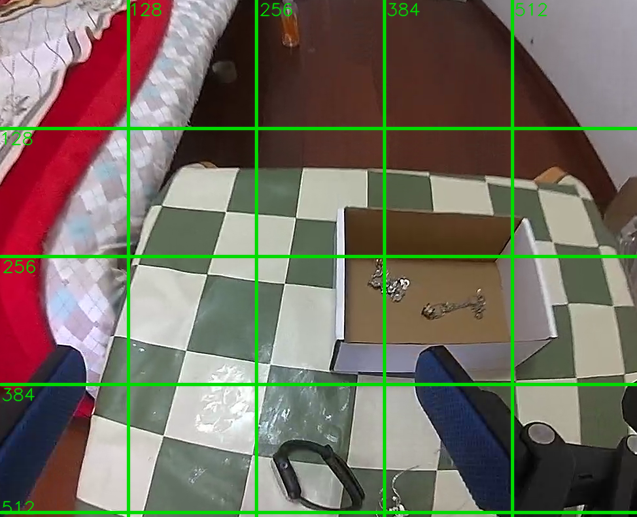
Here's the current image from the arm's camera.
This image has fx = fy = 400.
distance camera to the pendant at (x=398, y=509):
26.9 cm
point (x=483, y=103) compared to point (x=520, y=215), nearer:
point (x=520, y=215)
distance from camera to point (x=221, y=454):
28.7 cm
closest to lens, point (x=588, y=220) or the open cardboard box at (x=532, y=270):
the open cardboard box at (x=532, y=270)
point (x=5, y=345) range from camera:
35.8 cm
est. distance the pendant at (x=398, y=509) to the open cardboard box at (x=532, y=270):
22.6 cm
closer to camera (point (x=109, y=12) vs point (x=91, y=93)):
point (x=91, y=93)
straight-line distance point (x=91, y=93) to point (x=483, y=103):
128.2 cm
